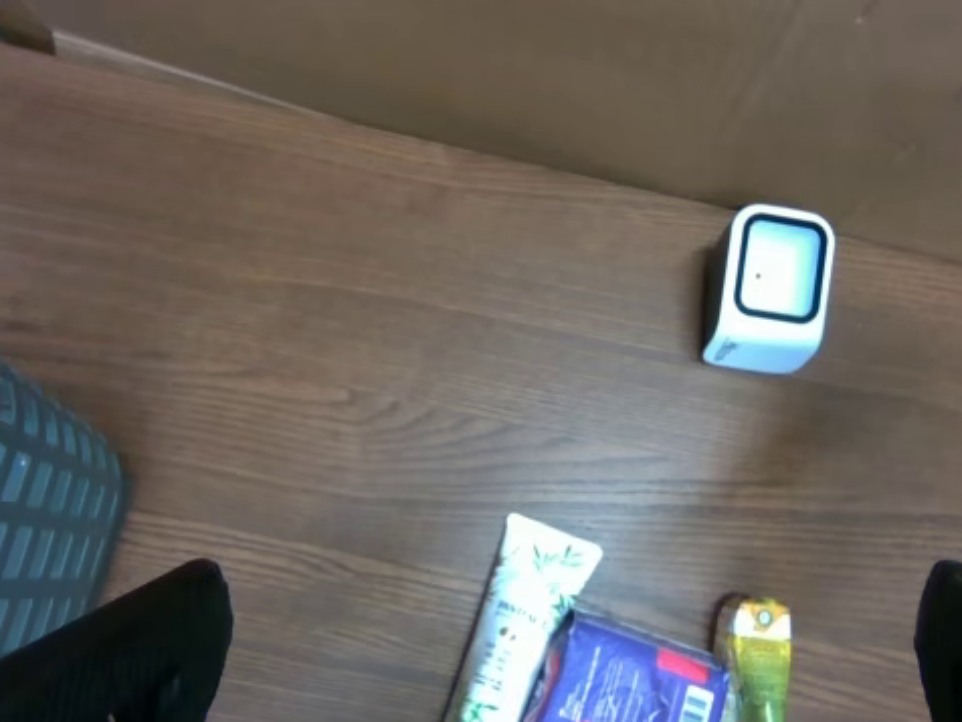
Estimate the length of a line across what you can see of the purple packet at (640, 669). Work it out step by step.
True size ≈ 12.5 cm
Opposite edges: (544, 669), (724, 669)
Size in pixels = 724 − 544 = 180 px
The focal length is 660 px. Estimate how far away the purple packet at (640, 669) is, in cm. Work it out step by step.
Depth = focal length × true size ÷ size in pixels = 660 × 12.5 ÷ 180 = 45.8 cm
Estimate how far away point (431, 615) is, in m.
0.487
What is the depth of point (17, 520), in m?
0.337
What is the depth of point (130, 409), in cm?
50.8
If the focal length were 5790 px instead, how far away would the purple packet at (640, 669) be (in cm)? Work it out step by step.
Depth = focal length × true size ÷ size in pixels = 5790 × 12.5 ÷ 180 = 402.1 cm
